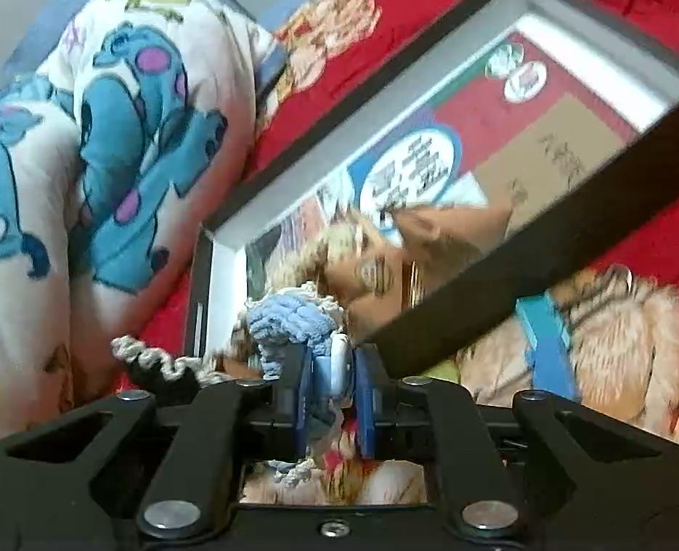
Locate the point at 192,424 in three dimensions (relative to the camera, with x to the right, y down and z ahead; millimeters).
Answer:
(-23, 24, 82)

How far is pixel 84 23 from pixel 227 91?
22.1 cm

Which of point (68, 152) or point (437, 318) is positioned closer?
point (437, 318)

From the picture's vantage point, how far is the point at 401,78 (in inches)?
14.54

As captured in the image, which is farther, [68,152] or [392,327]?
[68,152]

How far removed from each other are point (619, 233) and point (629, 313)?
3.6 centimetres

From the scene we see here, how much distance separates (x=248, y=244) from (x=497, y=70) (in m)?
0.230

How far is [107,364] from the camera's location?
1.596 feet

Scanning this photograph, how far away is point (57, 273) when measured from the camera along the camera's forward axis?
42.8 centimetres

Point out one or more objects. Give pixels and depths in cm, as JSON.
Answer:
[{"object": "light blue scrunchie", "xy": [290, 324], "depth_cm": 15.8}, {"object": "blue binder clip", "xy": [552, 350], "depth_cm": 19.7}]

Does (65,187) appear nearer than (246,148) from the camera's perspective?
Yes

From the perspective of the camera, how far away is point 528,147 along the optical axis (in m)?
0.269

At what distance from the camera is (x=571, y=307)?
0.680ft

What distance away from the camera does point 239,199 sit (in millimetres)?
426

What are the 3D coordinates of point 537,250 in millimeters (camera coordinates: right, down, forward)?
(78, -9, 204)

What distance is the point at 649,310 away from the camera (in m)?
0.178

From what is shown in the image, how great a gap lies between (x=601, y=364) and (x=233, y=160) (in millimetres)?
425

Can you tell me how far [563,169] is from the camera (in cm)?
24.4
